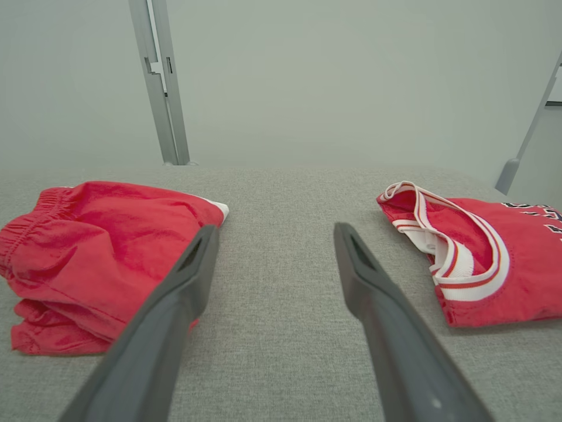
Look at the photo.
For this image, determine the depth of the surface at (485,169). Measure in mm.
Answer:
898 mm.
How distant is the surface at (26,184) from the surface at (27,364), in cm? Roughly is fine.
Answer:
32 cm.
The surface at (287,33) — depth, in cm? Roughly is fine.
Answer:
65 cm.
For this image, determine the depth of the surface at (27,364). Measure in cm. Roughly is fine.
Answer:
18 cm.
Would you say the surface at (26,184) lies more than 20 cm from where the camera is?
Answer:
Yes.
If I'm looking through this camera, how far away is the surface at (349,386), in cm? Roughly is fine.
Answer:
18 cm.
